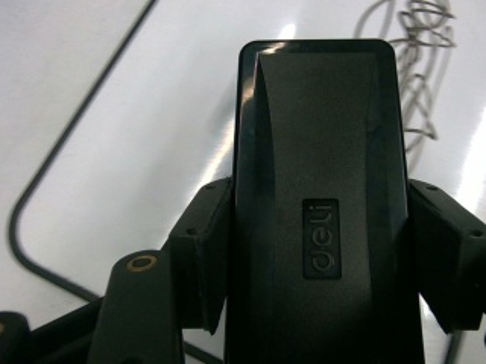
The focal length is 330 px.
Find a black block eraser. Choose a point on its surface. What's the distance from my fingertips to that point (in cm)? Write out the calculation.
Where the fingertips would meet: at (316, 204), depth ≈ 11.4 cm
Black block eraser: at (319, 205), depth ≈ 8.0 cm
Forward = object depth - fingertip depth = 8.0 - 11.4 = -3.4 cm
Right of the fingertips ≈ -0.2 cm
Down from the fingertips ≈ -0.2 cm
Distance = √(forward² + right² + down²) = √((-3.4)² + (-0.2)² + (-0.2)²) = 3.4 cm
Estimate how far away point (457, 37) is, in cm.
13.5
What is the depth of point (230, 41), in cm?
14.0
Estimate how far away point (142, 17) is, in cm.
14.6
